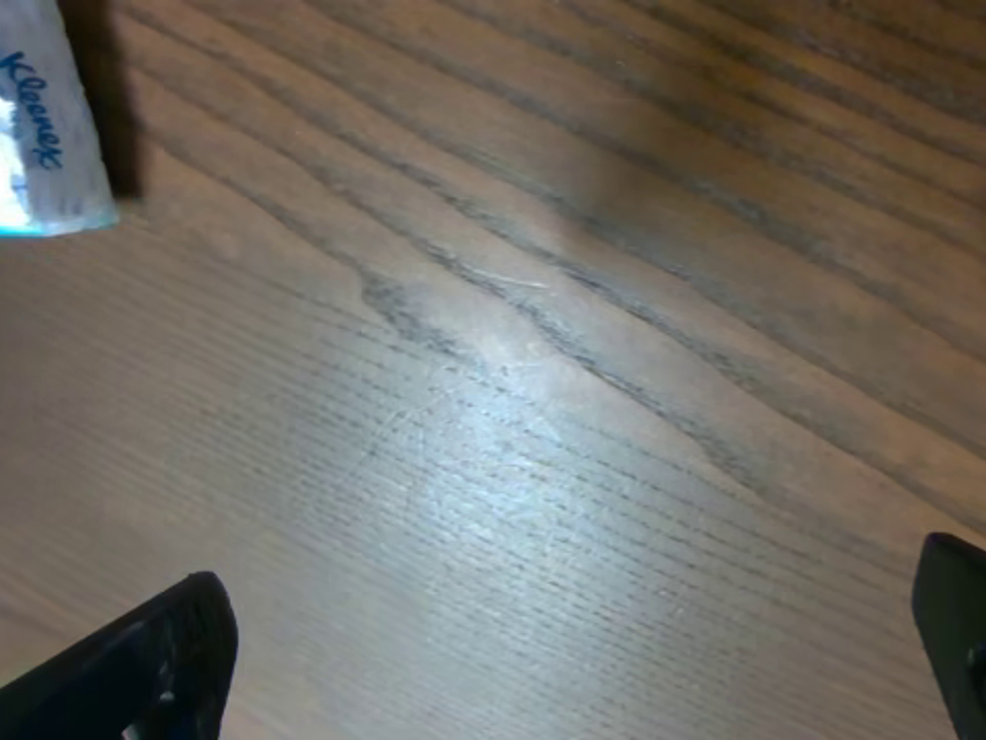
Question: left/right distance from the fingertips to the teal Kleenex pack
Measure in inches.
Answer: left by 4.7 inches

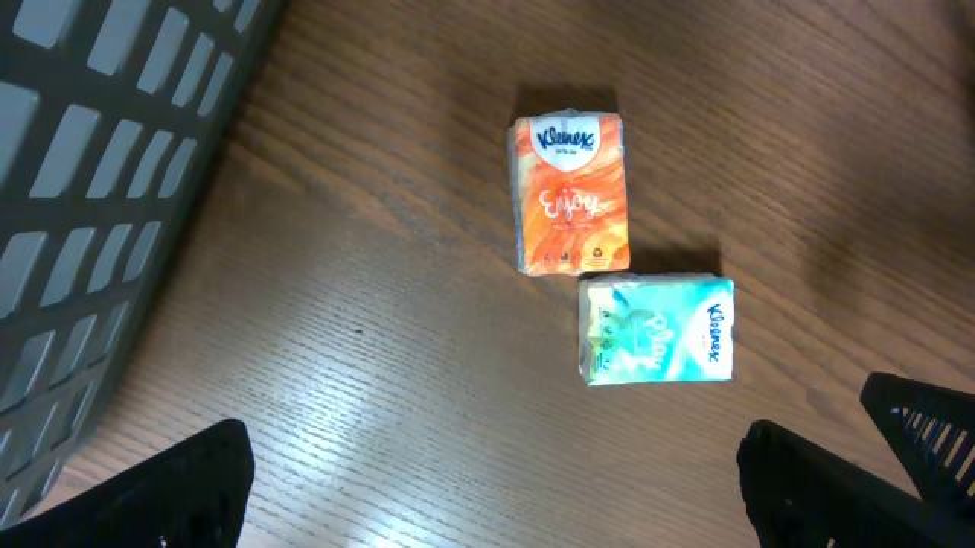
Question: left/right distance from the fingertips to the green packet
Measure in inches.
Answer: right by 3.1 inches

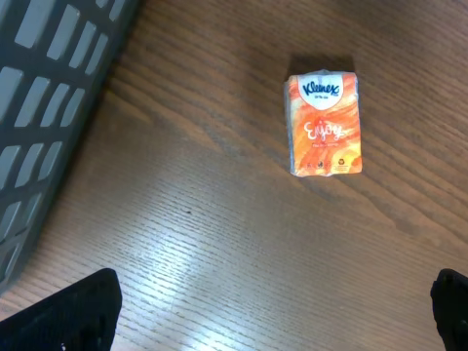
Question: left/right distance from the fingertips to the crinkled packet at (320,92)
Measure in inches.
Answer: right by 1.3 inches

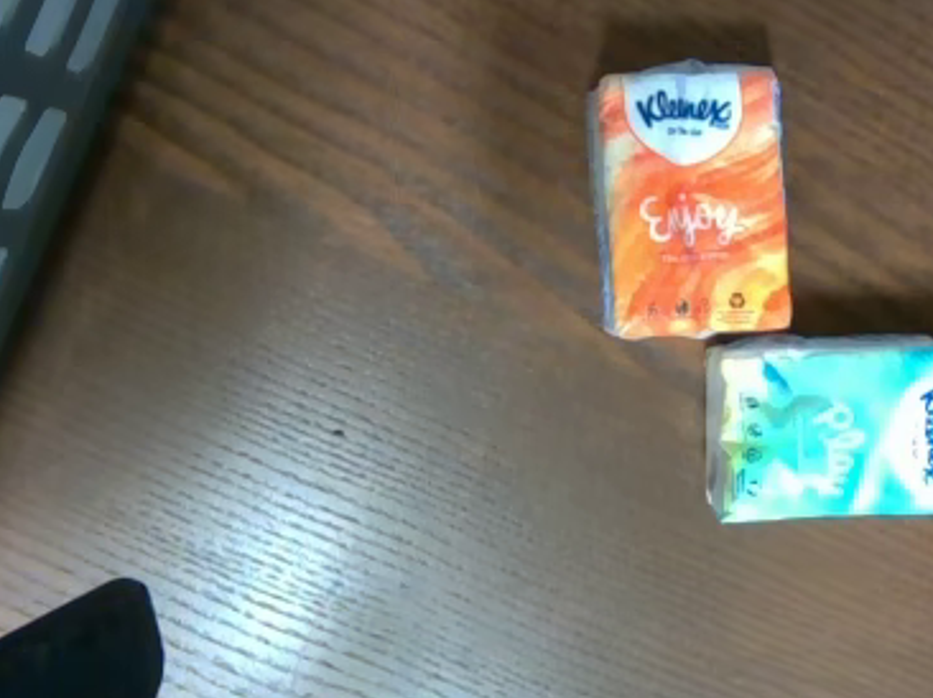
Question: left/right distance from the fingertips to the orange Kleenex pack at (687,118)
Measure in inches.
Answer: right by 1.4 inches

